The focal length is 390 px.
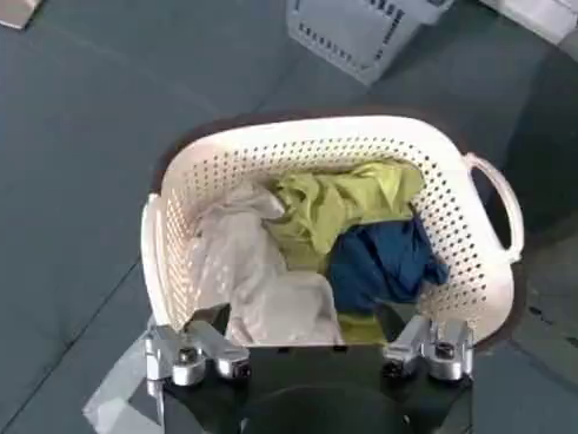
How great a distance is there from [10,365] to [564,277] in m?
0.70

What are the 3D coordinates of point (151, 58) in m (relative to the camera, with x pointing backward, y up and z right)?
(-0.667, 0.274, -0.238)

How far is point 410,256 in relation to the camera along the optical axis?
514mm

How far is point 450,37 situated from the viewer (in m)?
0.81

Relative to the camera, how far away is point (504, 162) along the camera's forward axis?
0.72 metres

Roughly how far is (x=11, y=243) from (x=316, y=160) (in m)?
0.42

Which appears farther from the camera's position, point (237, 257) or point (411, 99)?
point (411, 99)

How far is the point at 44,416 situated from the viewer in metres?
0.46

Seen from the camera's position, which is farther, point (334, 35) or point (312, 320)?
point (334, 35)

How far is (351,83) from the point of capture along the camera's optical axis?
0.72 m

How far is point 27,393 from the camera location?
0.46 m

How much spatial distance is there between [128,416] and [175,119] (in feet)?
1.42

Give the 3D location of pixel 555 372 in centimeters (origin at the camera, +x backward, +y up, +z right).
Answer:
(-61.6, -24.6, 42.3)

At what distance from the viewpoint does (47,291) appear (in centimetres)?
50.5

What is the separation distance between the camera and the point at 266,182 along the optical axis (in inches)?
20.18

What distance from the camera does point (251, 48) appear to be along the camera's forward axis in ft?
2.33

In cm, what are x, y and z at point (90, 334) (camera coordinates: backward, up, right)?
(-49.4, -15.1, -25.6)

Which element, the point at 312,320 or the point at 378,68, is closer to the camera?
the point at 312,320

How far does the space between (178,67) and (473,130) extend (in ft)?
1.82

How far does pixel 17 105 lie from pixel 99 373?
1.395ft

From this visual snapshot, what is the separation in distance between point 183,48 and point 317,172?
1.204 feet
